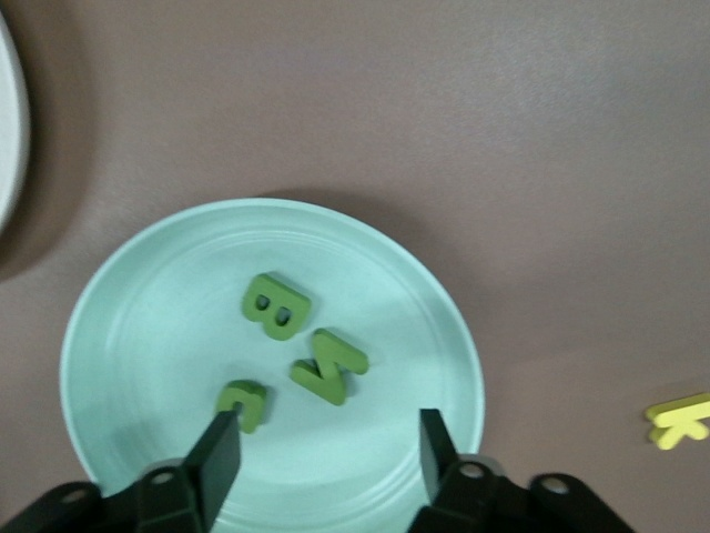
Where would you grab the yellow letter, its right or left side, to pull it in toward the middle of the image?
1. left
2. right
1.
Quick one, camera's view: which side of the yellow letter is closer to the gripper, right or left?
1. right
2. left
2.
